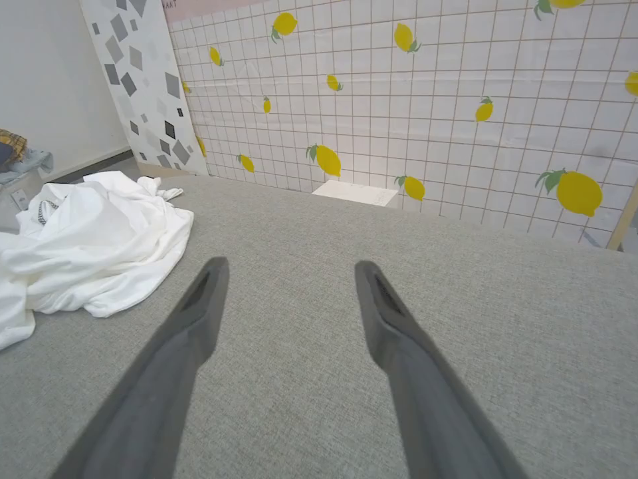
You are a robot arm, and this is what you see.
[request] Do you think the point at (601, 119) or the point at (459, 104) is closer to the camera? Answer in JSON.
[reply] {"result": "point at (601, 119)"}
[request] Any idea how far the point at (187, 20) is from the point at (0, 132)? I need it in inches. Round it. Answer in JSON.
[reply] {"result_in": 32}
[request] Depth order question: does the point at (294, 171) come after the point at (96, 246) going away from the camera? Answer in JSON.
[reply] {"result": true}
[request] Estimate, in the real 3D scene, the distance from the point at (459, 104) to the point at (483, 211). I need it in inches. Round it. Answer in JSON.
[reply] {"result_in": 10}
[request] How far does the camera sit from the point at (0, 132)? I need it in inches. Round it. Answer in JSON.
[reply] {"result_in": 41}
[request] Please tell me the depth of the point at (187, 20) as seen from the camera. I need it in inches. Round it. Answer in JSON.
[reply] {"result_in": 38}
[request] Say the depth of the point at (483, 211). I need it in inches. Round it. Answer in JSON.
[reply] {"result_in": 33}
